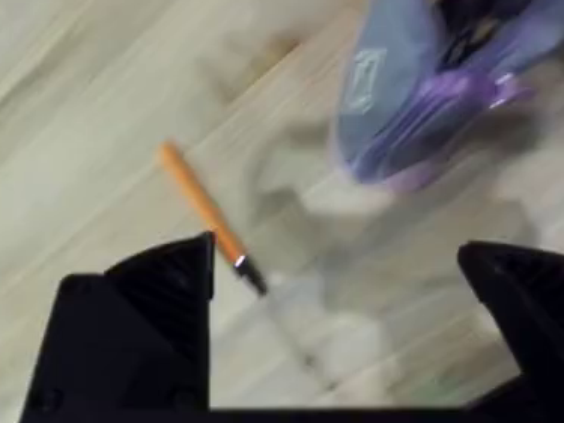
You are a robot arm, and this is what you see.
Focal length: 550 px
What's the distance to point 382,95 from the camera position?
34.9 cm
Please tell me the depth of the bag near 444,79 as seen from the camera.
31.5 cm
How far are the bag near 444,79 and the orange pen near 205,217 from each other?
20.6 cm
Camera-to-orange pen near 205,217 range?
43.4 cm
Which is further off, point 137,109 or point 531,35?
point 137,109
